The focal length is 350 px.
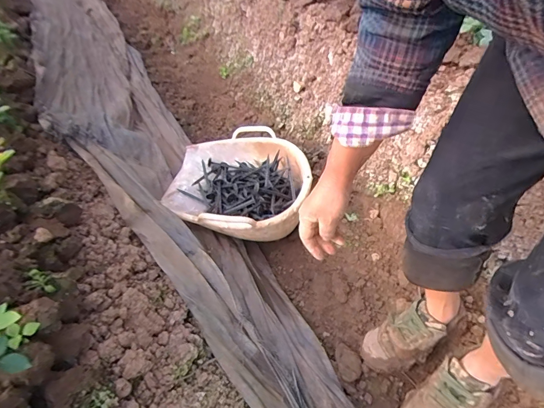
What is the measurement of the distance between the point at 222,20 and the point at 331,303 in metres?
1.685

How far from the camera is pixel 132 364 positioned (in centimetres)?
54.1

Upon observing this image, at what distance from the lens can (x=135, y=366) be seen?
54.4 cm

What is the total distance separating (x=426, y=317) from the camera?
730 millimetres

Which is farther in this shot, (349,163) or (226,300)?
(226,300)

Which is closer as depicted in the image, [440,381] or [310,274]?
[440,381]

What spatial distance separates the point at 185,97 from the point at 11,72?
0.730 meters

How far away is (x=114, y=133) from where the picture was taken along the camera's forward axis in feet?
3.651

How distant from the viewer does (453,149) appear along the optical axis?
47.0 cm

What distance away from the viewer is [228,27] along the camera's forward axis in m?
1.852

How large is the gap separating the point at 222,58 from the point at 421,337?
5.221 ft

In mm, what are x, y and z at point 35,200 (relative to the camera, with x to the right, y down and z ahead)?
(-506, -8, 739)

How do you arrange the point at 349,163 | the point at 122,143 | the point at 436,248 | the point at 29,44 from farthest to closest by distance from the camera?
the point at 29,44
the point at 122,143
the point at 436,248
the point at 349,163

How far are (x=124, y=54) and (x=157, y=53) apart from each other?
0.210 m

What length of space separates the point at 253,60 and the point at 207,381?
138.1cm

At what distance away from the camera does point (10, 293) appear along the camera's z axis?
49.7 cm

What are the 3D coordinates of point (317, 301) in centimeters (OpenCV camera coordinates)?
(11.5, 25.0, 88.5)

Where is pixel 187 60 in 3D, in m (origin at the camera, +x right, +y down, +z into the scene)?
(-0.491, -0.837, 2.018)

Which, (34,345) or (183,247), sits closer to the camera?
(34,345)

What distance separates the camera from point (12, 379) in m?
0.426

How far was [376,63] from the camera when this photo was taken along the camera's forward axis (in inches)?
15.20

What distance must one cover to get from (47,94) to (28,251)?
2.445 feet

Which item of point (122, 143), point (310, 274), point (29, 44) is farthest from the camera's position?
point (29, 44)
